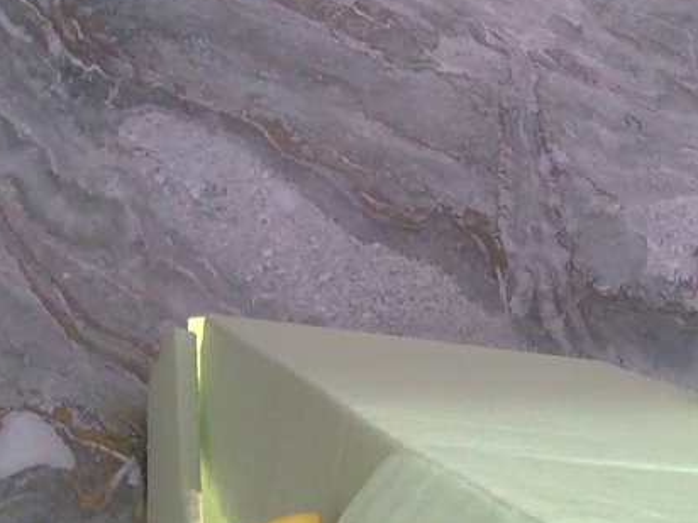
Depth of the surface at (144, 385) from the viewer? Use a full sentence.
Answer: The depth of the surface at (144, 385) is 19.3 centimetres.
Compute the depth difference, the surface at (346, 51) minus the surface at (305, 263). Use a full sentence.
Answer: With the surface at (305, 263) set to zero depth, the surface at (346, 51) sits at 7.7 centimetres.
Distance of the surface at (366, 27) from the lens? Use a full sentence.
Answer: Looking through the camera, the surface at (366, 27) is about 33.7 centimetres away.
Which one is closer up, the surface at (248, 412) or the surface at (431, 115)? Use a full sentence.
Answer: Checking the surface at (248, 412) against the surface at (431, 115), the one with less depth is the surface at (248, 412).
How much distance separates the camera from the surface at (463, 38)? Use a full sentence.
Answer: The surface at (463, 38) appears at a camera distance of 37.3 centimetres.
